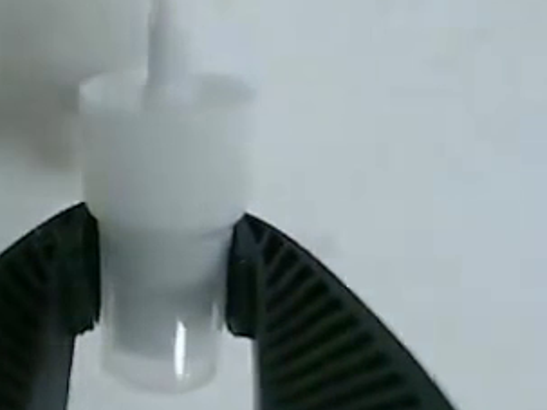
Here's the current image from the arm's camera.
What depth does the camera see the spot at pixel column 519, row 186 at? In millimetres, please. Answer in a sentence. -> The distance from the camera to the spot at pixel column 519, row 186 is 202 millimetres.
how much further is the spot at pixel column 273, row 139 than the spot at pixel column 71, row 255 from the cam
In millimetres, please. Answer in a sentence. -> The depth gap between the spot at pixel column 71, row 255 and the farther spot at pixel column 273, row 139 is 55 millimetres.
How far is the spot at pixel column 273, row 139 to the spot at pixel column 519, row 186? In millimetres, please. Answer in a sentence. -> The distance of the spot at pixel column 273, row 139 from the spot at pixel column 519, row 186 is about 64 millimetres.
